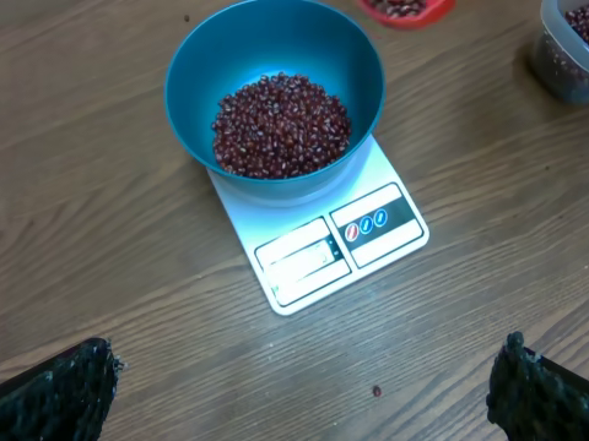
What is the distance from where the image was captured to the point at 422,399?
317 mm

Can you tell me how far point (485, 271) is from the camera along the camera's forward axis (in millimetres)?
348

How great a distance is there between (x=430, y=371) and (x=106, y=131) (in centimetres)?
38.8

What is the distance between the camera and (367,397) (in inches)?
12.62

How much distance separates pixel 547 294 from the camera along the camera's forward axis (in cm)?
33.8

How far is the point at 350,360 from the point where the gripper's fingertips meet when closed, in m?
0.25

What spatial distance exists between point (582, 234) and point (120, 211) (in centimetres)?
43.3

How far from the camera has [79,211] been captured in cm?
39.1

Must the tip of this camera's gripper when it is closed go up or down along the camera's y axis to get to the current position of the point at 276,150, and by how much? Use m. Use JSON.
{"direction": "up", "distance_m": 0.092}

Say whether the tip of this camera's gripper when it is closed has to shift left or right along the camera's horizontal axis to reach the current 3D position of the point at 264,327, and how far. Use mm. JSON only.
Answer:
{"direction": "left", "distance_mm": 28}

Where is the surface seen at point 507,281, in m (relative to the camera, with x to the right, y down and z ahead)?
(0.189, 0.054, 0.344)

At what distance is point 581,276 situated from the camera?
34.2 centimetres

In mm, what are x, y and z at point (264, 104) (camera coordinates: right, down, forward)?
(-26, -103, 357)

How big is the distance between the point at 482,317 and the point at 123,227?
33.6cm

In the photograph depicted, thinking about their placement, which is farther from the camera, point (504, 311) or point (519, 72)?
point (519, 72)

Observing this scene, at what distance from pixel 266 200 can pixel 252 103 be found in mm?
96

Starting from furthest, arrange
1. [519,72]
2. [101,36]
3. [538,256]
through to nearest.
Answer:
[101,36] > [519,72] > [538,256]

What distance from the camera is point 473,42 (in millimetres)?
431

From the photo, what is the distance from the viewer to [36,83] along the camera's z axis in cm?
44.5

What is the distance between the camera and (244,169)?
1.095 feet

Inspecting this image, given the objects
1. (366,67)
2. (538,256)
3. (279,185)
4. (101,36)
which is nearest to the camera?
(279,185)

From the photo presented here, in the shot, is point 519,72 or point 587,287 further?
point 519,72

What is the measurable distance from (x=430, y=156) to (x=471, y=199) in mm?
58

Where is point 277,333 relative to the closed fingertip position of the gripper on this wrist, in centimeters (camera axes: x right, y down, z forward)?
(-1.7, 6.3, 24.7)

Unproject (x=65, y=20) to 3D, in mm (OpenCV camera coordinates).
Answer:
(-268, -235, 474)

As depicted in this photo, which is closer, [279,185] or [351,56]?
[279,185]

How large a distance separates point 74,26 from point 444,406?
555 millimetres
